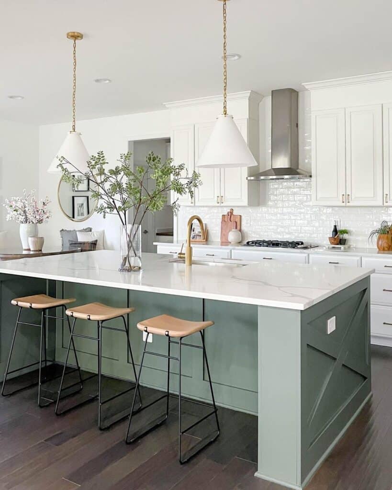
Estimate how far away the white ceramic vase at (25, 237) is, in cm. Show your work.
Edge pixels: (28, 223), (28, 250)
Physical span ≈ 33.8 cm
Apparent span = 250 - 223 = 27 px
Focal length ≈ 480 px
Depth = focal length · physical span / apparent span = 480 · 33.8 / 27 = 600.9 cm
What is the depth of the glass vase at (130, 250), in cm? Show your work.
Edge pixels: (130, 224), (130, 271)
Physical span ≈ 34.3 cm
Apparent span = 271 - 224 = 47 px
Depth = focal length · physical span / apparent span = 480 · 34.3 / 47 = 350.3 cm
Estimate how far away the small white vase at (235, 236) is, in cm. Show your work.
Edge pixels: (234, 229), (234, 244)
Physical span ≈ 20.3 cm
Apparent span = 244 - 229 = 15 px
Depth = focal length · physical span / apparent span = 480 · 20.3 / 15 = 649.6 cm
